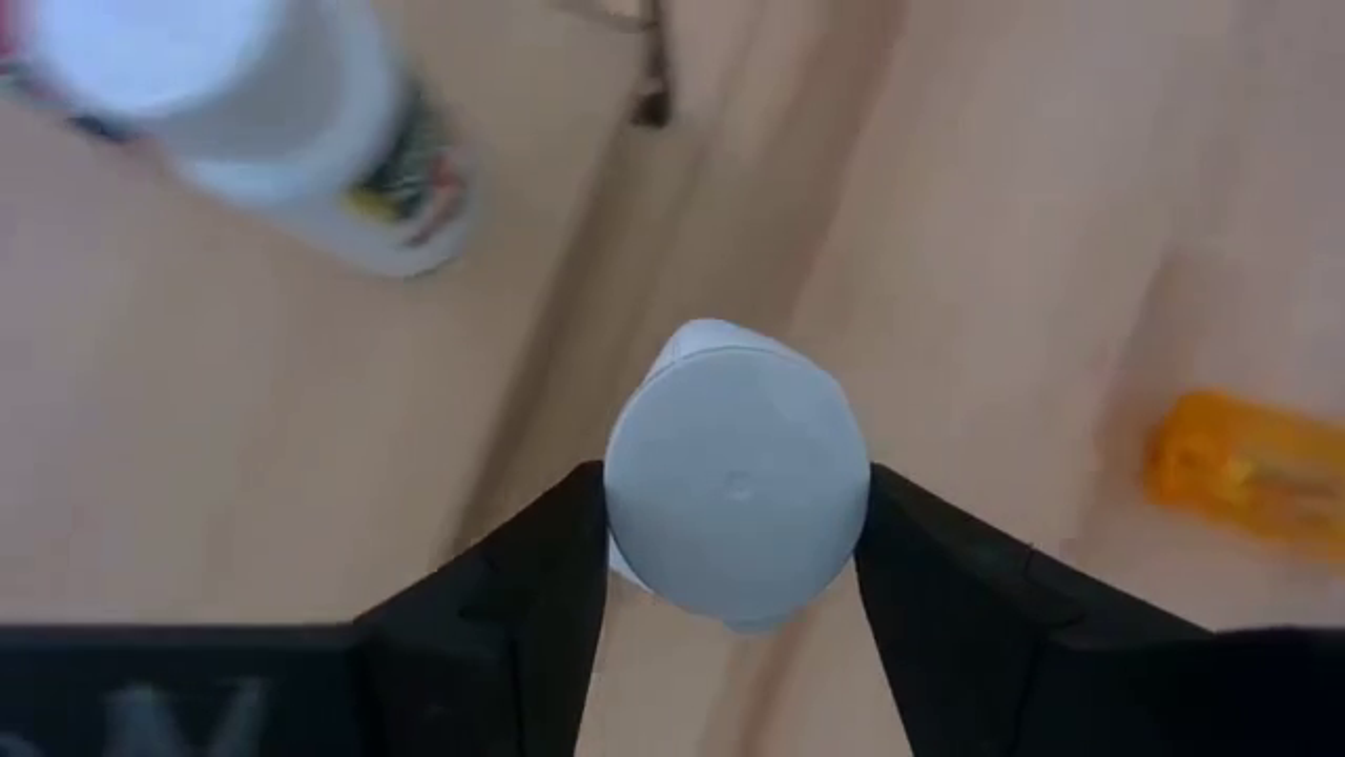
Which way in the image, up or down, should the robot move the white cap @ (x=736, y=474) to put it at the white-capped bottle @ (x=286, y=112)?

up

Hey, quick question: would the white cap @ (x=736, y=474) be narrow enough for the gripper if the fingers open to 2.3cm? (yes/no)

no

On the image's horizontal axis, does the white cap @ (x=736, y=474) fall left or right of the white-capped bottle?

right

